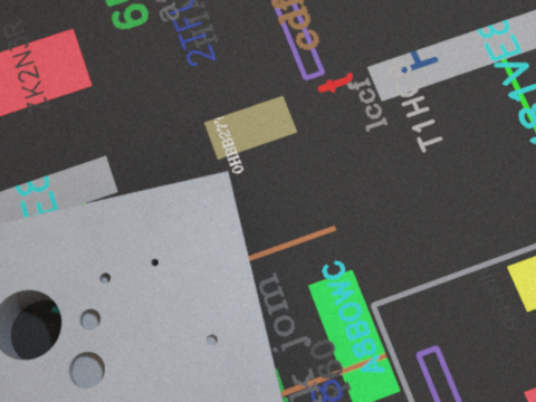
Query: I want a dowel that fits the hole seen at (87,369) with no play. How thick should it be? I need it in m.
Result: About 0.02 m.
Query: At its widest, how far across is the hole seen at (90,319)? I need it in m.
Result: About 0.01 m.
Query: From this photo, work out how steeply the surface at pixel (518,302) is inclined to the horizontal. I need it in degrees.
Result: About 0 deg.
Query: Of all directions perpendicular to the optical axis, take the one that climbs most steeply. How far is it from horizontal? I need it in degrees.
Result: About 16 deg.
